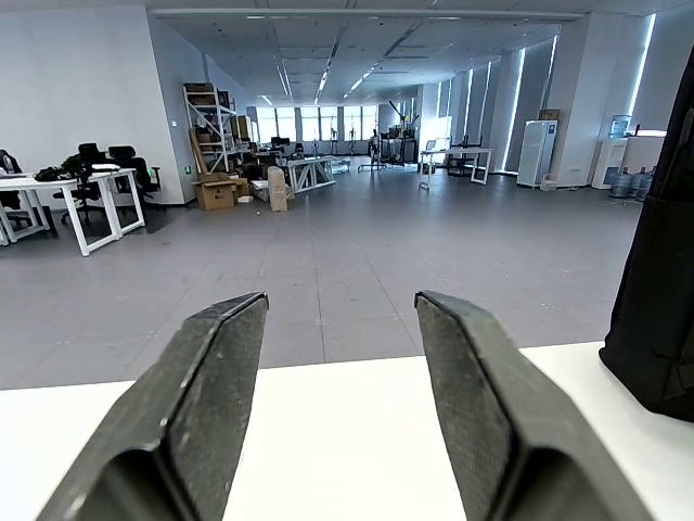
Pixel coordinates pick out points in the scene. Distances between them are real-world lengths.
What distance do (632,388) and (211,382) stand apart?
0.529m

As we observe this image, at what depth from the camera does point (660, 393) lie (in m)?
0.371

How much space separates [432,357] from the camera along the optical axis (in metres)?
0.088

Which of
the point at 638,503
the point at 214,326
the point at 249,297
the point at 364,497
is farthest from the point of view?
the point at 364,497

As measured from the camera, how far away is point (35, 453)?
0.345 m

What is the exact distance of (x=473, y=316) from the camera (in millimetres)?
74

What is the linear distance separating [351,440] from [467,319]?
0.328 metres

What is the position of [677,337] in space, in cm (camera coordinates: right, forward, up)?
(36.0, 35.1, -6.0)

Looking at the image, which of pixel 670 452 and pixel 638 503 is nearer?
pixel 638 503

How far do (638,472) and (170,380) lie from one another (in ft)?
1.447

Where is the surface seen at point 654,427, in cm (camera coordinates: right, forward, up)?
(34.7, 36.3, -16.3)

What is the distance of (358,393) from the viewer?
41.9 centimetres

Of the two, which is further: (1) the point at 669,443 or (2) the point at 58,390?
(2) the point at 58,390

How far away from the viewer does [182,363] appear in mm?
63

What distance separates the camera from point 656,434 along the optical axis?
35.3 cm

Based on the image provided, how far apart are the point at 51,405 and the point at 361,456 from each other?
38.9 cm

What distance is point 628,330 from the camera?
0.423 m

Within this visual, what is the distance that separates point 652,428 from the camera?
1.188 feet

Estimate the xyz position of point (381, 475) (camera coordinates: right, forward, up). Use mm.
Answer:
(36, 320, -188)

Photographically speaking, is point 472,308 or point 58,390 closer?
point 472,308

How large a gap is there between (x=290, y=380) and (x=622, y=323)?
1.472ft

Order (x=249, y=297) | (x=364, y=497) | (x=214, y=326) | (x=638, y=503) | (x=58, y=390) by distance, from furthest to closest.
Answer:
(x=58, y=390) → (x=364, y=497) → (x=249, y=297) → (x=214, y=326) → (x=638, y=503)
